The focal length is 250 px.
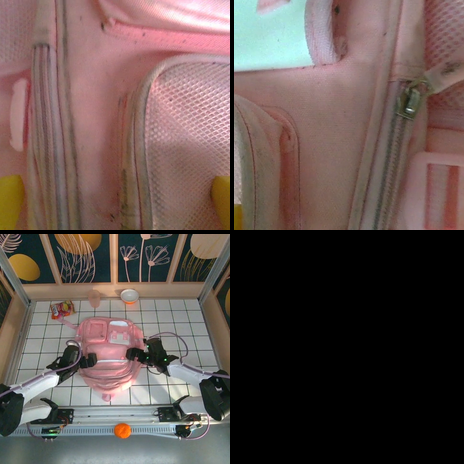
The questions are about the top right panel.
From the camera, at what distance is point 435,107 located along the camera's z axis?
0.338ft

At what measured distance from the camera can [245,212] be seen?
8.5 centimetres

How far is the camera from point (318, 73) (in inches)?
4.49

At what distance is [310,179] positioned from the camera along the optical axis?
0.109m

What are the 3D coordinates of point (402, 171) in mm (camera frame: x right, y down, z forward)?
(21, 22, 95)

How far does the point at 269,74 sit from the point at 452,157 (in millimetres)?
98

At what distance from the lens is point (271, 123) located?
4.13 inches

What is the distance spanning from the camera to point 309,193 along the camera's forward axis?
0.356 feet

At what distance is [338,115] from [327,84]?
1.5 centimetres

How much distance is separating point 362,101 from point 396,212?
47 millimetres

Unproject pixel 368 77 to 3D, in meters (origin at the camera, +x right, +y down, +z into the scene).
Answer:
(0.008, -0.015, 0.101)

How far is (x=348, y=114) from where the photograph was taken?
10.3cm

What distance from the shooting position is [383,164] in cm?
9.5

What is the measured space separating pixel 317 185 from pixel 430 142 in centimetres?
5.1

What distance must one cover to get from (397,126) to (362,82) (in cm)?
2.3

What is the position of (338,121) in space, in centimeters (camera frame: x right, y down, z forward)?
(-0.4, 0.3, 10.5)

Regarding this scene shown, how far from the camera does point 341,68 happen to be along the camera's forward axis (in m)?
0.108
